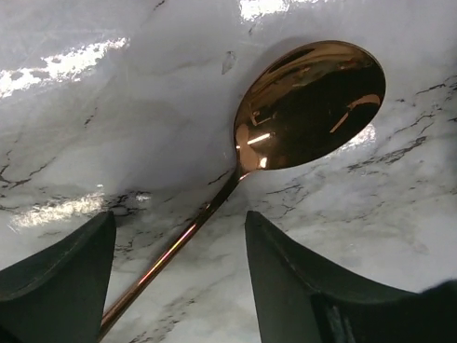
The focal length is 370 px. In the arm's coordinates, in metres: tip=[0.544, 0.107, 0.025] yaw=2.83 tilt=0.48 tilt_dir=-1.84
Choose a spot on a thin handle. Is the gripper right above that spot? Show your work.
Thin handle: at (115, 310)
Spot straight below the gripper: (179, 215)
Error right in the picture ≈ -0.032 m
Error up in the picture ≈ -0.052 m
Picture right, in the arm's axes = (cos(yaw), sin(yaw)) = (cos(2.83), sin(2.83)) = (-0.952, 0.307)
Picture up, in the arm's axes = (-sin(yaw), cos(yaw)) = (-0.307, -0.952)
Move = error right × picture right + error up × picture up = -0.032 × (-0.952, 0.307) + (-0.052) × (-0.307, -0.952) = (0.046, 0.040) m
New position = tip + move = (0.544, 0.107) + (0.046, 0.040) = (0.590, 0.147) m
Distance to move = √(0.046² + 0.040²) = 0.061 m
Lined up (within 0.02 m)? 0.061 ≥ 0.02, so no
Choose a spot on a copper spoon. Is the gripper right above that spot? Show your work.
Copper spoon: at (318, 95)
Spot straight below the gripper: (179, 215)
Error right in the picture ≈ 0.044 m
Error up in the picture ≈ 0.054 m
Picture right, in the arm's axes = (cos(yaw), sin(yaw)) = (cos(2.83), sin(2.83)) = (-0.952, 0.307)
Picture up, in the arm's axes = (-sin(yaw), cos(yaw)) = (-0.307, -0.952)
Move = error right × picture right + error up × picture up = 0.044 × (-0.952, 0.307) + 0.054 × (-0.307, -0.952) = (-0.058, -0.038) m
New position = tip + move = (0.544, 0.107) + (-0.058, -0.038) = (0.486, 0.069) m
Distance to move = √((-0.058)² + (-0.038)²) = 0.069 m
Lined up (within 0.02 m)? 0.069 ≥ 0.02, so no
